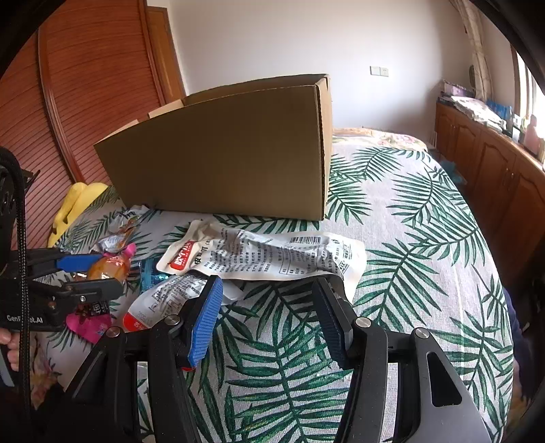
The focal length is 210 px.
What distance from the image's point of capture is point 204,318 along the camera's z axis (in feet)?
0.270

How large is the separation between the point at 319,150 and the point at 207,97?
0.321 m

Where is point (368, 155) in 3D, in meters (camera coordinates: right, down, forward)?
(0.153, -0.106, 0.279)

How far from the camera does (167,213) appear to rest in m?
0.250

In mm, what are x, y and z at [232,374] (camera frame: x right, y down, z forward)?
(-22, 91, 105)

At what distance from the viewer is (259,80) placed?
0.991ft

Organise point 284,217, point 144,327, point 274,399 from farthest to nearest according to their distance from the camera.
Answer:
1. point 284,217
2. point 144,327
3. point 274,399

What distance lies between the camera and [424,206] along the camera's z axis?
182 mm

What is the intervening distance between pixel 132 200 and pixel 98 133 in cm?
79.3

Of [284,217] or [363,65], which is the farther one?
[363,65]

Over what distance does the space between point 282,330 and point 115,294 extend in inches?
5.30

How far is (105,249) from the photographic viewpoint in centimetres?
18.9

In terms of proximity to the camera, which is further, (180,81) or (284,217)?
(180,81)

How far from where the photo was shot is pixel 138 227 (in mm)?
240

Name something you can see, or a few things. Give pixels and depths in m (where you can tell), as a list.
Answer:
- palm-leaf bedspread (408, 273): 0.134 m
- yellow plush toy (76, 204)
- long white packet (268, 254): 0.153 m

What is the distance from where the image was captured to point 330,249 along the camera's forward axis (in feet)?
0.474

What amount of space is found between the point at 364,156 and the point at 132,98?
1150 millimetres

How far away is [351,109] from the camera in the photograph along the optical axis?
5.199 feet
